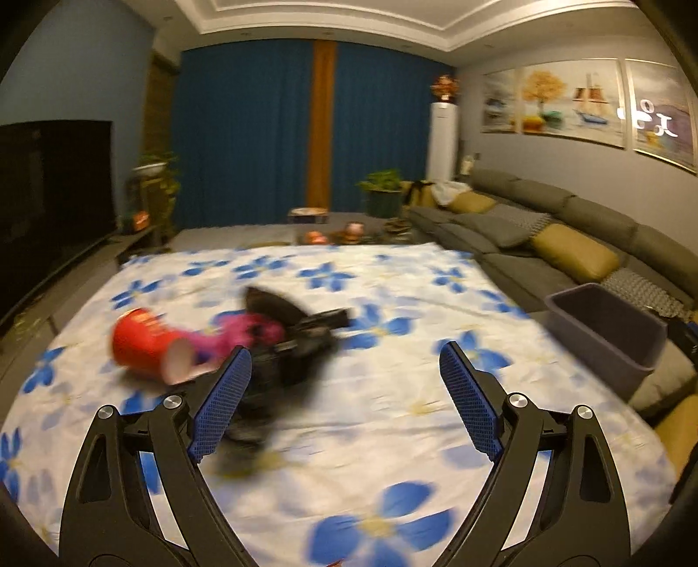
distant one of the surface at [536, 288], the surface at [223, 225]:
surface at [223, 225]
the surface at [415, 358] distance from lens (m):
0.29
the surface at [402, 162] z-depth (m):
3.18
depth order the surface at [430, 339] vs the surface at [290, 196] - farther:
surface at [290, 196]
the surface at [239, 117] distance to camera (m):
2.54
